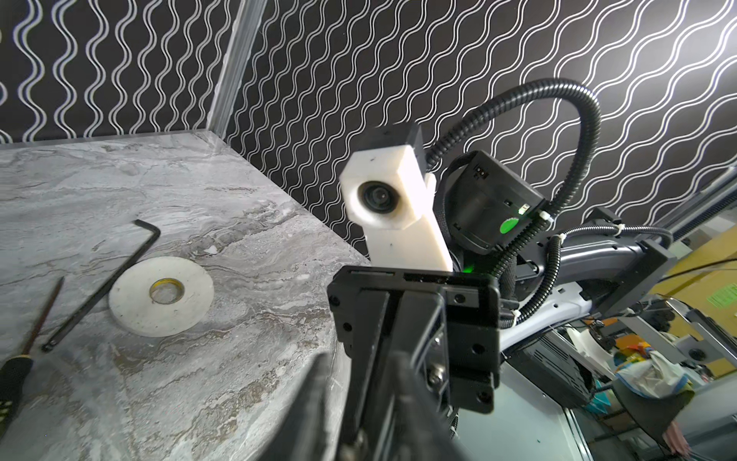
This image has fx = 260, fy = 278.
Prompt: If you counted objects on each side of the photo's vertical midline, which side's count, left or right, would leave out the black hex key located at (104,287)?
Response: right

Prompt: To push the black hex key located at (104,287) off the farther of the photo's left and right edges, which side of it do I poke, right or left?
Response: left

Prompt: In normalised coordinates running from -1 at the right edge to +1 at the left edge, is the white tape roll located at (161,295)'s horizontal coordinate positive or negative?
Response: positive

